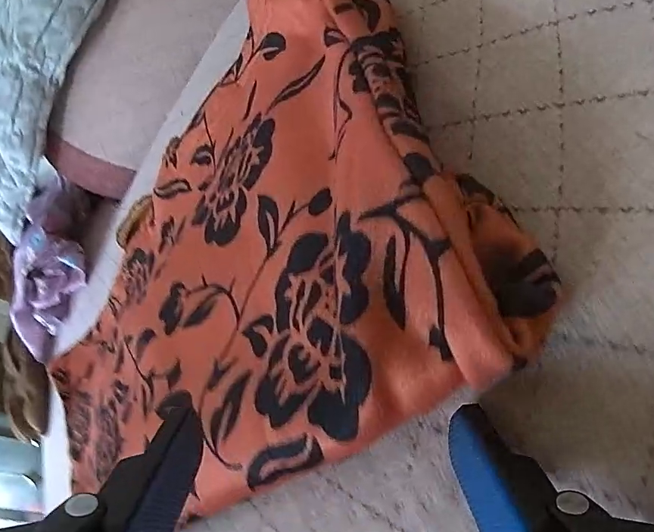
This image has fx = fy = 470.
### Pixel [238, 422] — depth?
[a] 3.4 cm [b] 7.4 cm [c] 15.9 cm [d] 34.4 cm
[c] 15.9 cm

### is pixel [98, 310] nearer to camera compared to pixel [216, 384]
[a] Yes [b] No
[b] No

### What distance separates pixel [353, 403] from pixel [216, 384]?
[a] 4.7 cm [b] 8.7 cm
[b] 8.7 cm

### Which has more distance from the camera: pixel [348, 85] or pixel [353, 403]?
[a] pixel [353, 403] [b] pixel [348, 85]
[b] pixel [348, 85]

